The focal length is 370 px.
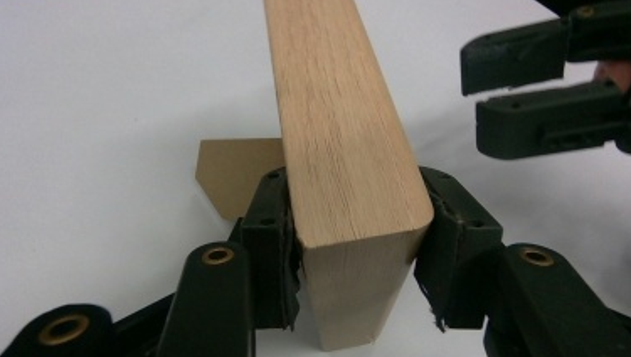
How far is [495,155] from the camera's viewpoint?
12.2cm

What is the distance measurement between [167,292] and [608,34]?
216 millimetres

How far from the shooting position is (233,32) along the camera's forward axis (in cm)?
29.6

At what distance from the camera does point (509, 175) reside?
25.5 cm

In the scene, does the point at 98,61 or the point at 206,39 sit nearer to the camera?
the point at 98,61

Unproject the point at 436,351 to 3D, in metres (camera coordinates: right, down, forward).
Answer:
(0.060, 0.085, 0.176)

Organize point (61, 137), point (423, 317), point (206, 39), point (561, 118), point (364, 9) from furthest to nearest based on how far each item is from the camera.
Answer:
point (364, 9) → point (206, 39) → point (61, 137) → point (423, 317) → point (561, 118)

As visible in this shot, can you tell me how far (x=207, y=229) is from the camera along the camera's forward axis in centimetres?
19.4

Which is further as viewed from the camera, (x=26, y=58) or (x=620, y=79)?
(x=26, y=58)

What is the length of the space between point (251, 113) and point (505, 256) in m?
0.208

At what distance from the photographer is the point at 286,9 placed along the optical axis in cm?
10.0

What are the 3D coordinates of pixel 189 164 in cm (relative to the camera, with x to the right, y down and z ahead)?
(-7.4, -0.8, 21.6)

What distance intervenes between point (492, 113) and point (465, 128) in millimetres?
171

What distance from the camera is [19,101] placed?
222 millimetres

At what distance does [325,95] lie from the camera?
0.268 feet

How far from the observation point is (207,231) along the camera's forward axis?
19.4 cm

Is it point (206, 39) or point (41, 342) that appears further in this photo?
point (206, 39)

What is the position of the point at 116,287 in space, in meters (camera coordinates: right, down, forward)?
(-0.093, 0.051, 0.170)

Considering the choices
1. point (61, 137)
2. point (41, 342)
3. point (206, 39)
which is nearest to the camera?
point (41, 342)

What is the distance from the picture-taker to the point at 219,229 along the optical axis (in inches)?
7.68

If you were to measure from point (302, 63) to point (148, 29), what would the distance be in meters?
0.245

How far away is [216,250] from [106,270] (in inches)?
5.27

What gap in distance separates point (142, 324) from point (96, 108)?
206 mm
